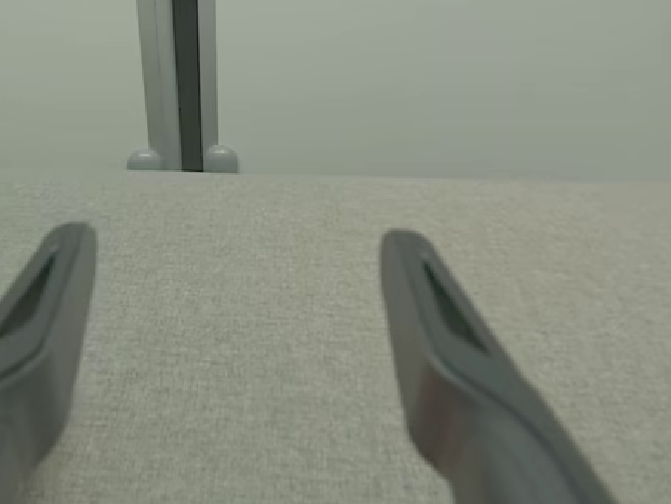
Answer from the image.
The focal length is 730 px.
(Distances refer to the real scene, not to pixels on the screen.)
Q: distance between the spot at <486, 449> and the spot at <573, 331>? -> roughly 10.1 inches
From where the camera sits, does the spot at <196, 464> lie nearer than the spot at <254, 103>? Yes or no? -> Yes
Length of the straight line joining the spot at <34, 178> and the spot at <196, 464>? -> Looks like 10.9 inches.
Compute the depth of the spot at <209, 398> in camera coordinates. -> Somewhere near 10.3 inches.
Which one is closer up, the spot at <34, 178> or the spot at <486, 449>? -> The spot at <486, 449> is the nearer one.
